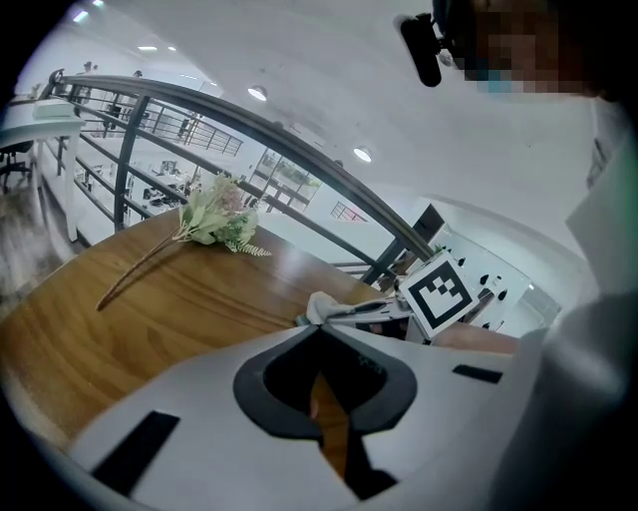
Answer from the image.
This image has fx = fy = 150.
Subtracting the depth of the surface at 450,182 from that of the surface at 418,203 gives 0.92 m.
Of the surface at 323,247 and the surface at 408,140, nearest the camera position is the surface at 323,247.
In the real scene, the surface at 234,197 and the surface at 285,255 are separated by 0.18 m, point to point.
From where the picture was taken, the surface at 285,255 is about 0.38 m away.
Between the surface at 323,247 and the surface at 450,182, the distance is 2.59 m.
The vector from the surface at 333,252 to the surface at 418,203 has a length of 2.45 m.
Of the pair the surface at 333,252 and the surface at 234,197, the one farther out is the surface at 333,252.
